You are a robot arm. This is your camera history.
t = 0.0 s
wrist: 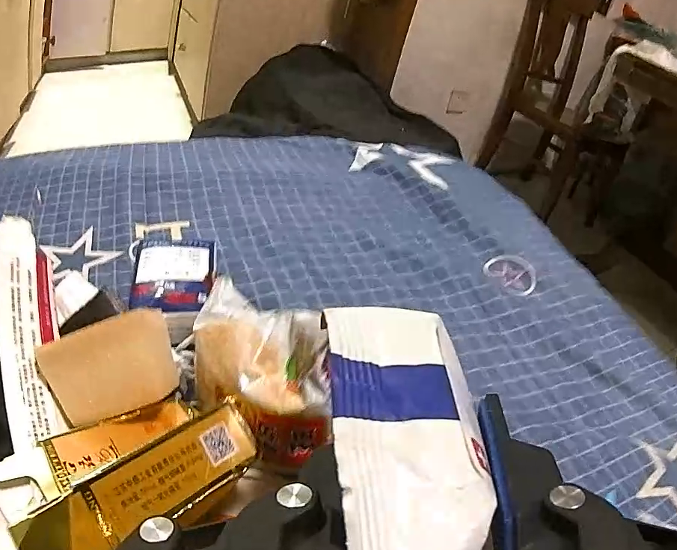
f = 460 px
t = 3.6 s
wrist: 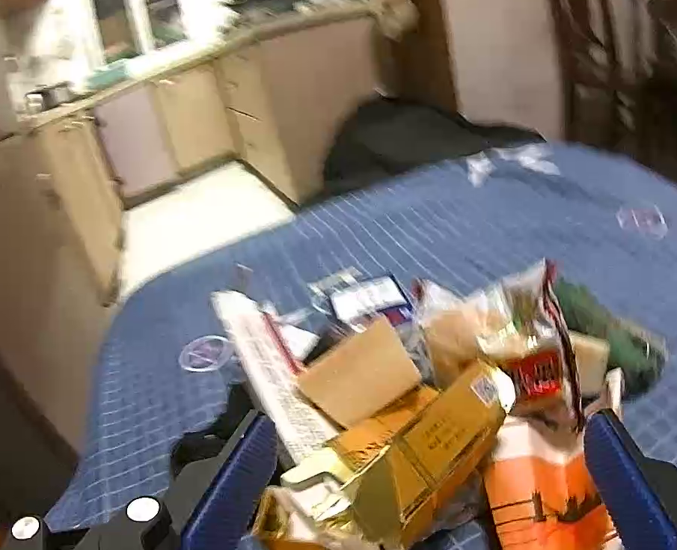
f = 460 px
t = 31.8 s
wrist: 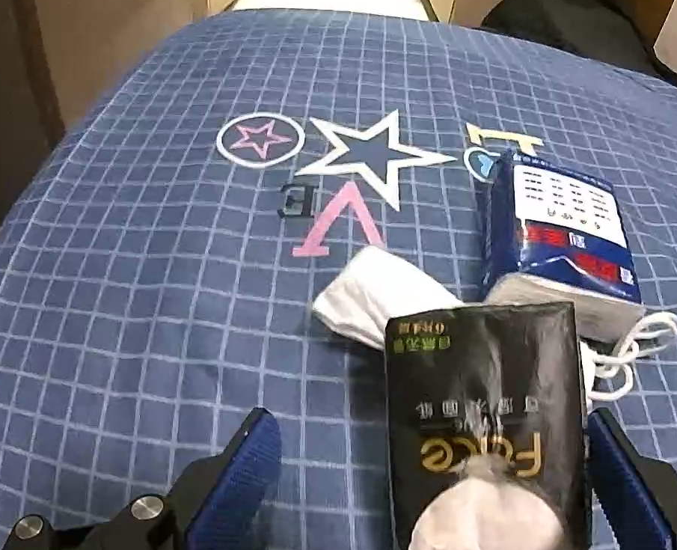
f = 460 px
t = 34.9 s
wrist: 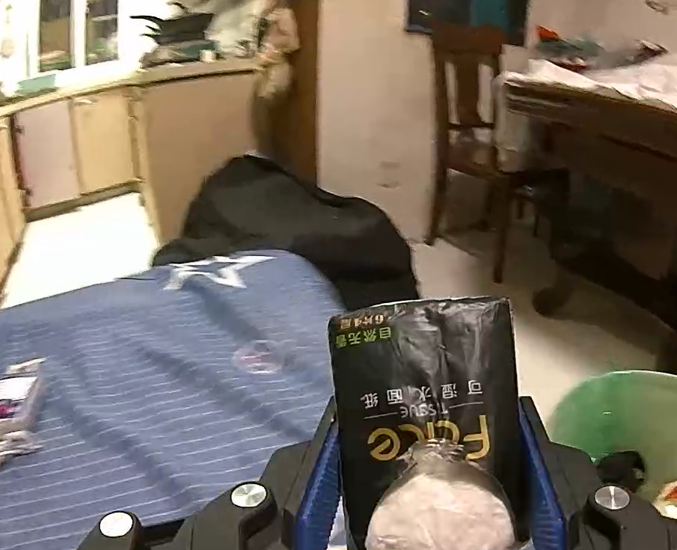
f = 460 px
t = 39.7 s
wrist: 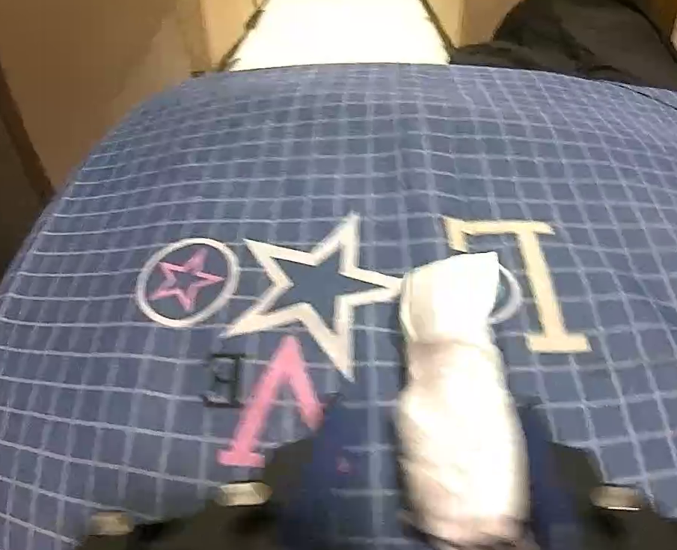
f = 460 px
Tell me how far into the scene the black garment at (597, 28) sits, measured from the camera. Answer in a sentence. The distance between the lens and the black garment at (597, 28) is 826 millimetres.
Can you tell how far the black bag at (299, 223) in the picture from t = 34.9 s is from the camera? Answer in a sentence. The image puts the black bag at (299, 223) in the picture from t = 34.9 s at a depth of 1316 millimetres.
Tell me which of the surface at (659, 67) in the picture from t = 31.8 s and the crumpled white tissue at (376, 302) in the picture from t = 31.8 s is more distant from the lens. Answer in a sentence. Of the surface at (659, 67) in the picture from t = 31.8 s and the crumpled white tissue at (376, 302) in the picture from t = 31.8 s, the one farther from the camera is the surface at (659, 67) in the picture from t = 31.8 s.
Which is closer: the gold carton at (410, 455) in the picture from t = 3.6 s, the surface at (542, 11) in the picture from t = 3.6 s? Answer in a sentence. Weighing the gold carton at (410, 455) in the picture from t = 3.6 s against the surface at (542, 11) in the picture from t = 3.6 s for camera distance, the nearer is the gold carton at (410, 455) in the picture from t = 3.6 s.
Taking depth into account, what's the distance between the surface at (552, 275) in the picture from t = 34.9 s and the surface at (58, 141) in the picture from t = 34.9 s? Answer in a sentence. The surface at (58, 141) in the picture from t = 34.9 s lies at a distance from the surface at (552, 275) in the picture from t = 34.9 s of about 2967 millimetres.
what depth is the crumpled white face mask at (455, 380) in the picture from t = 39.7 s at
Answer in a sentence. Along the camera's viewing axis, the crumpled white face mask at (455, 380) in the picture from t = 39.7 s is 100 millimetres out.
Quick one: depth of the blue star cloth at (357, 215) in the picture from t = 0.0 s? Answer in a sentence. The blue star cloth at (357, 215) in the picture from t = 0.0 s sits 377 millimetres from the camera.
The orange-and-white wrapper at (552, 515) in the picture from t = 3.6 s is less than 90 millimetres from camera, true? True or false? false
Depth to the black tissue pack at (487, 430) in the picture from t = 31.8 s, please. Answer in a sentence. As far as I can tell, the black tissue pack at (487, 430) in the picture from t = 31.8 s is 92 millimetres from the camera.
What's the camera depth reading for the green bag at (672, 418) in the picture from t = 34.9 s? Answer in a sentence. As far as I can tell, the green bag at (672, 418) in the picture from t = 34.9 s is 364 millimetres from the camera.
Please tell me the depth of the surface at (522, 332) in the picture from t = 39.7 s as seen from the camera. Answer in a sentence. Relative to the camera, the surface at (522, 332) in the picture from t = 39.7 s sits at a depth of 118 millimetres.
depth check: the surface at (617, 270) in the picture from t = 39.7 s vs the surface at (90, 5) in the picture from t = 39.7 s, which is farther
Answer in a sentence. Out of the surface at (617, 270) in the picture from t = 39.7 s and the surface at (90, 5) in the picture from t = 39.7 s, the one further from the camera is the surface at (90, 5) in the picture from t = 39.7 s.
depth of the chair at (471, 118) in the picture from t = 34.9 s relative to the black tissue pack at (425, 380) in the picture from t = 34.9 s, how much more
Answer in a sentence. Along the depth axis, the chair at (471, 118) in the picture from t = 34.9 s lies beyond the black tissue pack at (425, 380) in the picture from t = 34.9 s by 1661 millimetres.
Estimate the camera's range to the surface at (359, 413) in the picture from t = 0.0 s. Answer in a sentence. The camera is separated from the surface at (359, 413) in the picture from t = 0.0 s by 86 millimetres.
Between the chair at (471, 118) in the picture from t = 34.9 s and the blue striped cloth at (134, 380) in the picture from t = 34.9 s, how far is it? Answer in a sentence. The 3D distance between the blue striped cloth at (134, 380) in the picture from t = 34.9 s and the chair at (471, 118) in the picture from t = 34.9 s comes to 1721 millimetres.
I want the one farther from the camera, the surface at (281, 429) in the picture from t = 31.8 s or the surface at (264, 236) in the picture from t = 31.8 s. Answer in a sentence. Between the surface at (281, 429) in the picture from t = 31.8 s and the surface at (264, 236) in the picture from t = 31.8 s, the greater distance from the camera belongs to the surface at (264, 236) in the picture from t = 31.8 s.
